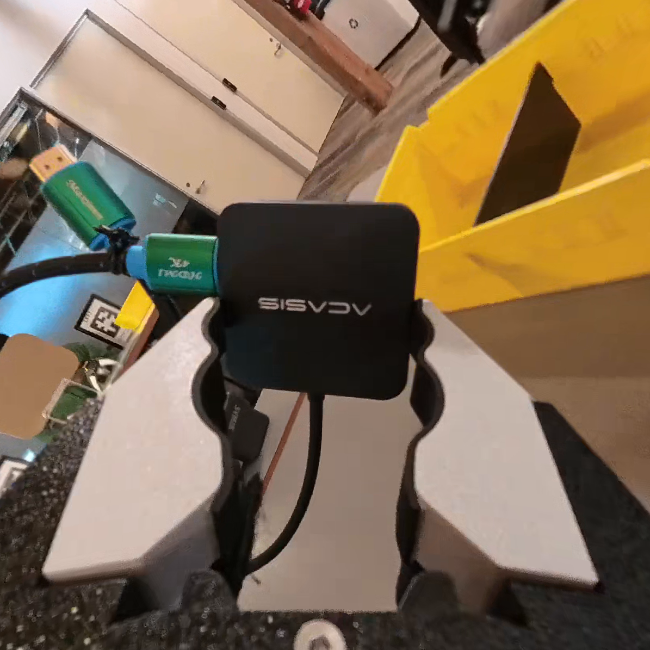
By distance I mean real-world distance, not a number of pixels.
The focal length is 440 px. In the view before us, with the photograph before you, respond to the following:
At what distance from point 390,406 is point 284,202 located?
1.170 feet

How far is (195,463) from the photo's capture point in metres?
0.075

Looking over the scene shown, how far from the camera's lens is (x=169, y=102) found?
13.677 ft

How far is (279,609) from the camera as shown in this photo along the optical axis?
43.6cm

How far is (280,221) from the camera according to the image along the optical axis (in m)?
0.130

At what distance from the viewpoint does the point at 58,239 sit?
3.613 m

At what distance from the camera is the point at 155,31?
4.142 meters

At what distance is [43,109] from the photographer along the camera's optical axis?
3.646 meters

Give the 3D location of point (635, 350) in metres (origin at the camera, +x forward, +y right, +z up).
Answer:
(0.279, 0.194, -0.017)

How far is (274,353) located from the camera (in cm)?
14.0

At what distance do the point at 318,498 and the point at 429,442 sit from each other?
434 mm

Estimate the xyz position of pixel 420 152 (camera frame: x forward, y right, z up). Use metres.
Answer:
(0.516, 0.109, 0.196)

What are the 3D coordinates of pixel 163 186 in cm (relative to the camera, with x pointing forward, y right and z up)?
(406.9, -149.8, 125.9)

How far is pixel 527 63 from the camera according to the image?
1.317 ft
